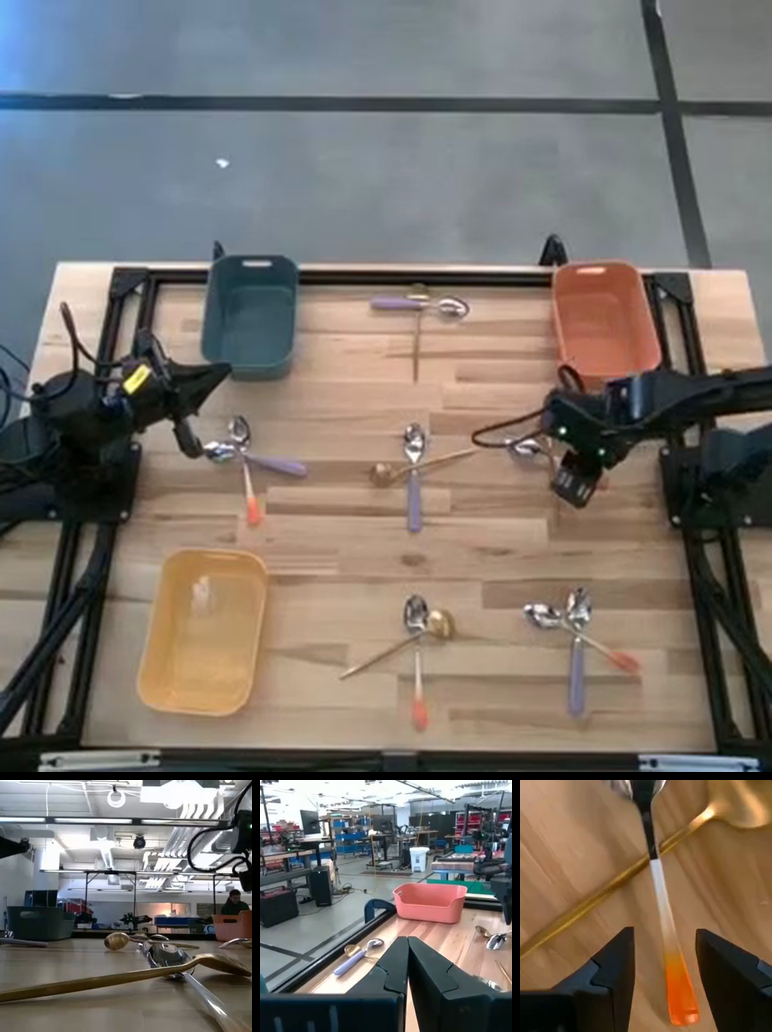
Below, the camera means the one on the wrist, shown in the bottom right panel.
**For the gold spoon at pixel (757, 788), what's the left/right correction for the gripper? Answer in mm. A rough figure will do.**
Right by 36 mm

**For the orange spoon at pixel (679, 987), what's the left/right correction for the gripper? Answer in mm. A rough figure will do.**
Right by 6 mm

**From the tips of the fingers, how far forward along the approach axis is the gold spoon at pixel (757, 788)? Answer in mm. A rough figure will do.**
19 mm

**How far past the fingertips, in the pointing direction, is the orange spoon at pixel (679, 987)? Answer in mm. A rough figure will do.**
6 mm

